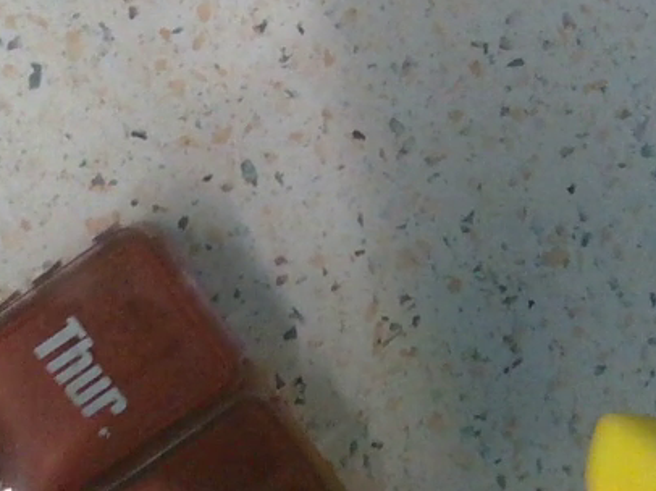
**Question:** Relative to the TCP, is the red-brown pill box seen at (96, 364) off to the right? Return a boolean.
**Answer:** false

